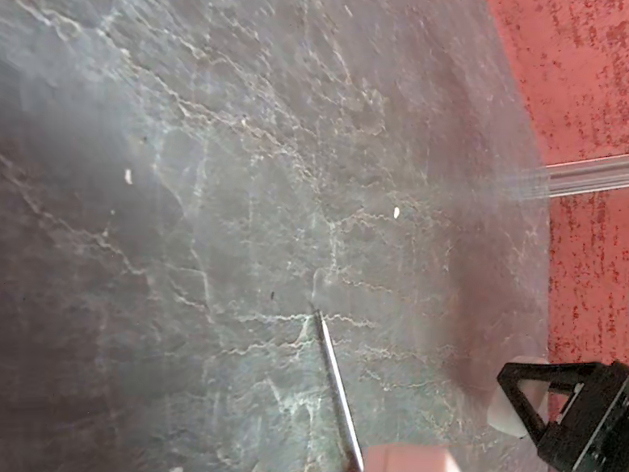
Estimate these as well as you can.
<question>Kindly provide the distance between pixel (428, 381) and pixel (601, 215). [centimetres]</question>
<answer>In the real scene, pixel (428, 381) and pixel (601, 215) are separated by 55.8 centimetres, point to point.</answer>
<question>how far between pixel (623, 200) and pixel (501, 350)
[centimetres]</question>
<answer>The estimated distance from pixel (501, 350) to pixel (623, 200) is 41.2 centimetres.</answer>
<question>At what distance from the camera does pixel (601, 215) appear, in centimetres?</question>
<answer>Pixel (601, 215) sits 74.0 centimetres from the camera.</answer>
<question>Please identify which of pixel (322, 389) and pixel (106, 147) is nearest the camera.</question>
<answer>Of the two, pixel (322, 389) and pixel (106, 147), the one nearest the camera is pixel (106, 147).</answer>
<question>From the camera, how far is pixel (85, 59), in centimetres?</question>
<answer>Relative to the camera, pixel (85, 59) sits at a depth of 15.9 centimetres.</answer>
